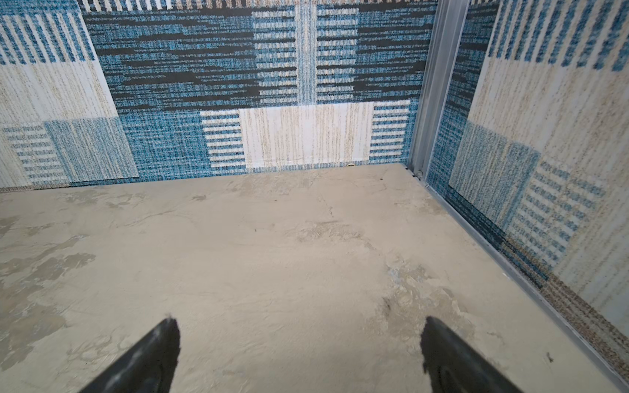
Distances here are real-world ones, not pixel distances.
What is the Euclidean distance between the spot at (x=234, y=13) and the spot at (x=127, y=305)?
40.0 centimetres
For the log: distance between the spot at (x=531, y=313) and the spot at (x=582, y=9)?
27.7 centimetres
The spot at (x=19, y=126) is how far from the spot at (x=286, y=341)?
57.4 centimetres
I'd like the distance from the camera to the spot at (x=234, y=13).
38.1 centimetres
